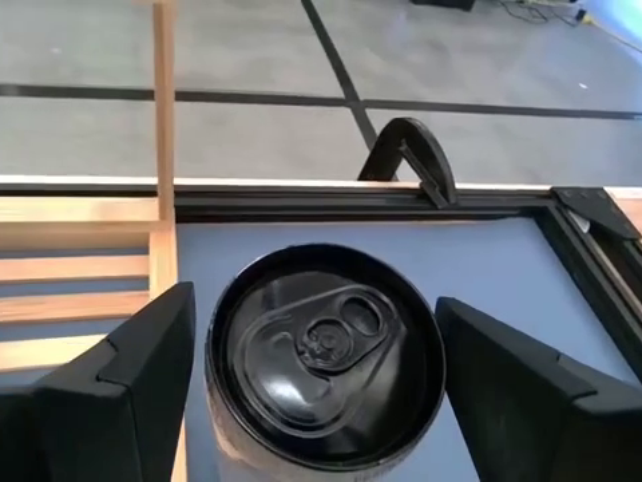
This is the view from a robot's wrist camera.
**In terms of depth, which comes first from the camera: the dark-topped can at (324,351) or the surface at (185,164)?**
Going with the dark-topped can at (324,351).

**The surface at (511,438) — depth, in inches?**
Maybe 3.1 in.

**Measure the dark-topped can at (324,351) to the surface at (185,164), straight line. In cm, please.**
That's roughly 143.4 cm.

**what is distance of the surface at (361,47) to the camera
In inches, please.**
It's 89.9 in away.

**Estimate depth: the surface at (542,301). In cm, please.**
Approximately 36.2 cm.

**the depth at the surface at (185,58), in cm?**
Its depth is about 180.2 cm.

